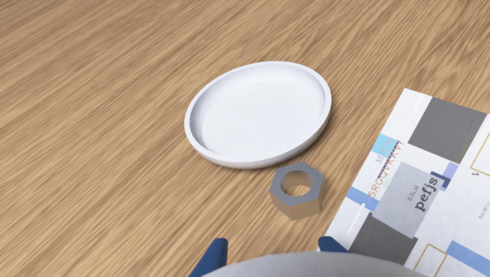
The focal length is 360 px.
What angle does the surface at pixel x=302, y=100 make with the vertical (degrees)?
About 90°.
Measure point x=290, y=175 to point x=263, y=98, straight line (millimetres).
About 79mm.
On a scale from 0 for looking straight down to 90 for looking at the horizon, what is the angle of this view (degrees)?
About 46°.
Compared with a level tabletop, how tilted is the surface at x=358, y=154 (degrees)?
About 0°.
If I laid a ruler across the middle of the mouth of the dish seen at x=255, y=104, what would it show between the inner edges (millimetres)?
About 90mm.
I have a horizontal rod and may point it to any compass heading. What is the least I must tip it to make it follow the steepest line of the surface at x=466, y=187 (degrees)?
About 31°.
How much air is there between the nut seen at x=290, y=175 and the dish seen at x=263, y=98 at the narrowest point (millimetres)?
About 7mm.
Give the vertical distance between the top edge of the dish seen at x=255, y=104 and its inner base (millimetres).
About 12mm.
